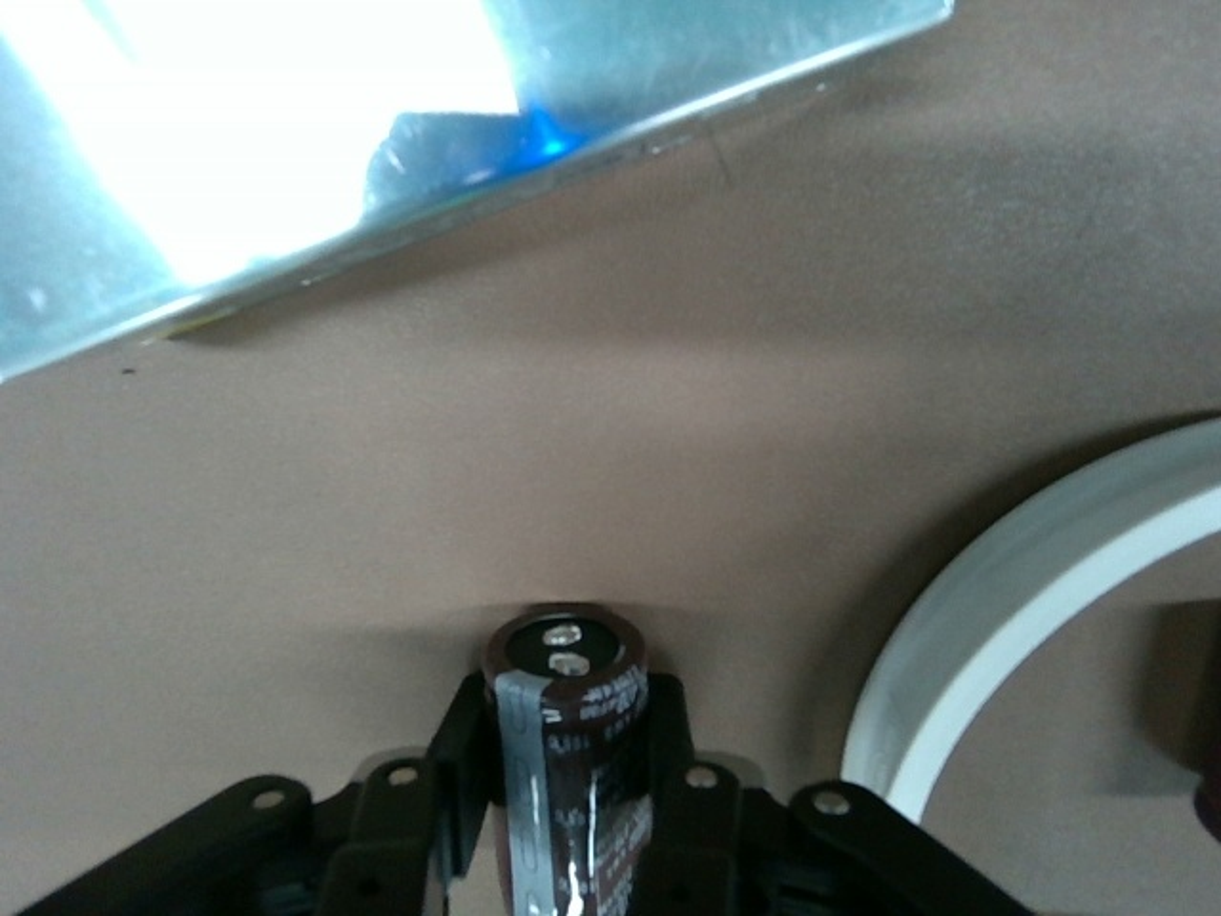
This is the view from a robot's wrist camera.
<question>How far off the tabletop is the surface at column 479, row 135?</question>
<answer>It's 1.5 inches up.</answer>
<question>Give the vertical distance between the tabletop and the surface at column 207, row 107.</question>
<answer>It's 1.5 inches up.</answer>
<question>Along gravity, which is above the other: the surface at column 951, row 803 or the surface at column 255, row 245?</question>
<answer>It's the surface at column 255, row 245.</answer>
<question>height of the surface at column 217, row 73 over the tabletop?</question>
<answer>Its height is 1.5 inches.</answer>
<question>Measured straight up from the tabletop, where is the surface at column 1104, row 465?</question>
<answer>It's 0.0 inches up.</answer>
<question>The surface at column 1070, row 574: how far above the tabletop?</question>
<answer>Its height is 1.0 inches.</answer>
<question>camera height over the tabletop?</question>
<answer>It's 5.2 inches up.</answer>
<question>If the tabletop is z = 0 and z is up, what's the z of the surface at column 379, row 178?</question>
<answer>Its height is 1.5 inches.</answer>
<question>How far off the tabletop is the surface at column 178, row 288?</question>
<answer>Its height is 1.5 inches.</answer>
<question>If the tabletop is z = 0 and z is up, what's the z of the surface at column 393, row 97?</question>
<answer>It's 1.5 inches up.</answer>
